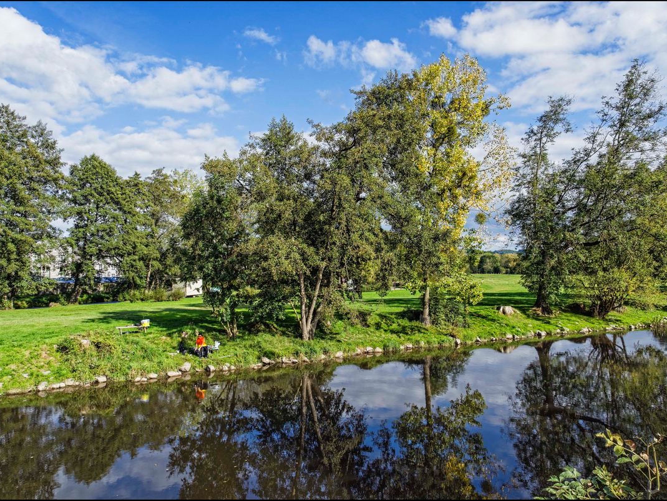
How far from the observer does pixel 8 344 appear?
21.5m

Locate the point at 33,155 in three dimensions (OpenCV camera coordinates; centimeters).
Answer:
(-3587, -1138, 4513)

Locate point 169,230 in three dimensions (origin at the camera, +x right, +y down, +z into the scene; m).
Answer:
(-26.24, -3.16, 60.64)

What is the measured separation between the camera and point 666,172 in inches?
1444

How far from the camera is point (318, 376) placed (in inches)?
928

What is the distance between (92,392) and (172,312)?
52.2 ft

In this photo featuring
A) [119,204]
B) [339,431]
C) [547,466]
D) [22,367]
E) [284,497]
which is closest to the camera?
[284,497]

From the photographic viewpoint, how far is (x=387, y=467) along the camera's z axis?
12839 millimetres

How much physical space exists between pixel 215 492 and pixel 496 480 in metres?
8.82

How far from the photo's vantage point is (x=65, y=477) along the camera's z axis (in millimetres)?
11949

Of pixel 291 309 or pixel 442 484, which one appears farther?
pixel 291 309

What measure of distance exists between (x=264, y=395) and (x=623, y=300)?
41.6m

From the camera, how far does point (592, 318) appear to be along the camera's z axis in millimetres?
40731

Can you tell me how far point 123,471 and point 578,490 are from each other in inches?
547

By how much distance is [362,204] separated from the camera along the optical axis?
2587cm

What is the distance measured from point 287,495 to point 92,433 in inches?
356

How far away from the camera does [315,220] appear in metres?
25.9

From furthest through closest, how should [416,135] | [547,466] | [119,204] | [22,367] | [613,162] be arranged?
1. [119,204]
2. [613,162]
3. [416,135]
4. [22,367]
5. [547,466]

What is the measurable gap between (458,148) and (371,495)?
28.7 meters

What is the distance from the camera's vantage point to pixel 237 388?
21248mm

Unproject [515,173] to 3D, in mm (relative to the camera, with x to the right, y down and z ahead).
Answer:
(17263, -7263, 36441)

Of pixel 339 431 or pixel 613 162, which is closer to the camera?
pixel 339 431
